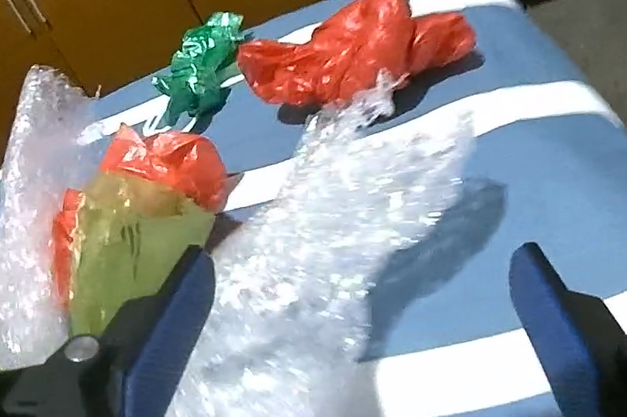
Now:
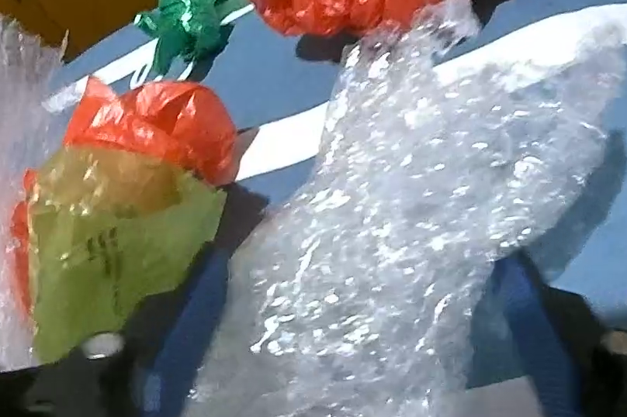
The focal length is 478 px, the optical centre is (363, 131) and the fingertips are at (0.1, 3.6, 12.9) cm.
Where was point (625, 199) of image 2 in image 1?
[501, 234]
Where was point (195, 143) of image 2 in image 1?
[196, 179]
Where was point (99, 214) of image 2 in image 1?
[128, 216]
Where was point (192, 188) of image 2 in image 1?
[191, 209]
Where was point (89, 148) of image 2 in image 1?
[121, 175]
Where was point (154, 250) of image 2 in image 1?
[162, 246]
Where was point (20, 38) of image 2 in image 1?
[66, 87]
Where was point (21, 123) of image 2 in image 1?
[64, 151]
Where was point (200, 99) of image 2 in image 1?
[201, 147]
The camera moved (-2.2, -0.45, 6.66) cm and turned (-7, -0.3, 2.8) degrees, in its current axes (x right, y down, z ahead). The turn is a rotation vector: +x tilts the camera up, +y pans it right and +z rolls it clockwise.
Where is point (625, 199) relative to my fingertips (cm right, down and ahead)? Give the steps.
Match in image 1: (501, 234)
Lens distortion: too large to triangulate
Estimated depth ≈ 13.6 cm
Right of the camera ≈ 8.4 cm
Down from the camera ≈ 2.2 cm
From the fingertips = (right, down, depth) - fingertips = (8.4, 2.2, 13.6) - (0.1, 3.6, 12.9) = (8.3, -1.4, 0.7) cm
Between the fingers? no
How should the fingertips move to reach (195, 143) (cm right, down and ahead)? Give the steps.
Match in image 1: (196, 179)
Lens distortion: too large to triangulate
Estimated depth ≈ 18.3 cm
Right of the camera ≈ -6.8 cm
Down from the camera ≈ 0.5 cm
From the fingertips = (right, down, depth) - fingertips = (-6.8, 0.5, 18.3) - (0.1, 3.6, 12.9) = (-6.9, -3.1, 5.4) cm
Between the fingers? no
